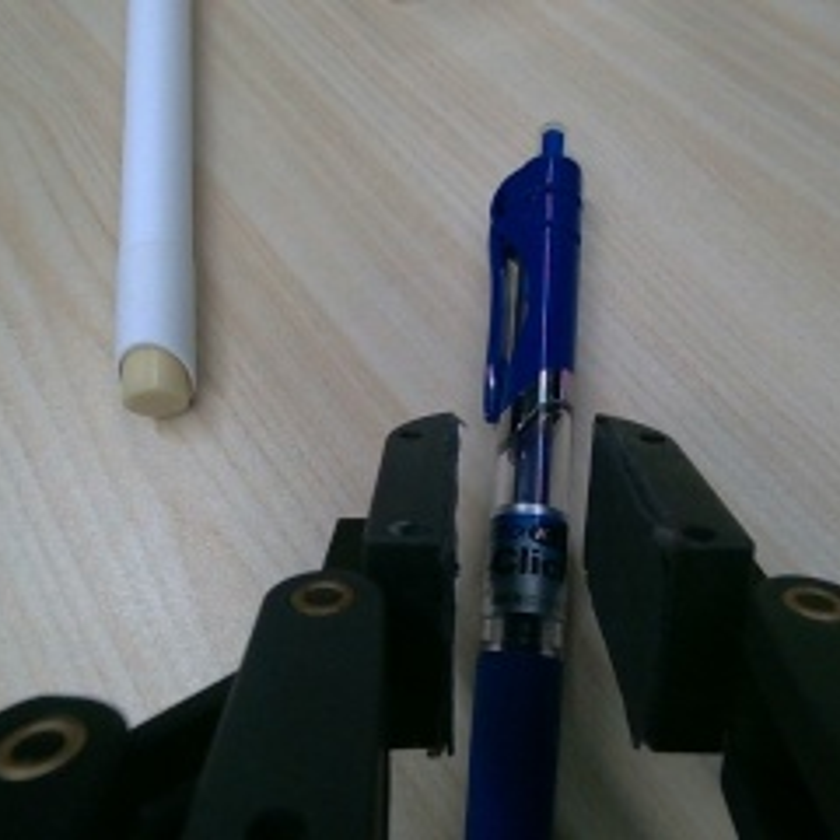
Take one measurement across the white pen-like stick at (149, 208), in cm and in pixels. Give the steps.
True size ≈ 1.1 cm
Endpoints: (124, 208), (190, 208)
Apparent size = 190 - 124 = 66 px
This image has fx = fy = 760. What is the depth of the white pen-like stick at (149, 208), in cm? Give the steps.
Distance from the camera = focal length × true size / apparent size = 760 × 1.1 / 66 = 12.7 cm
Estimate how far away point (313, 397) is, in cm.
13.0
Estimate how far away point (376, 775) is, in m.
0.050
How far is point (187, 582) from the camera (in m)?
0.117
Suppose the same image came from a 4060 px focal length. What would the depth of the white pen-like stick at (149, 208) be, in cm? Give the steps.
Distance from the camera = focal length × true size / apparent size = 4060 × 1.1 / 66 = 67.7 cm
